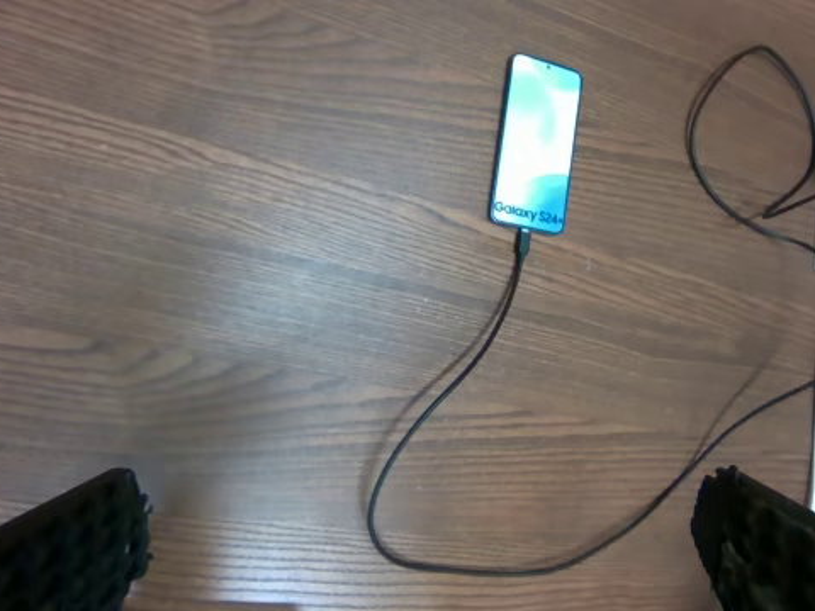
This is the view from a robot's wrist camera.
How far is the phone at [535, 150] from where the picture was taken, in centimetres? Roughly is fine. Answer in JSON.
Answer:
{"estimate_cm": 50}
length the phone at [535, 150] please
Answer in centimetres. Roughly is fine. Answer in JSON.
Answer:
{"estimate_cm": 15}
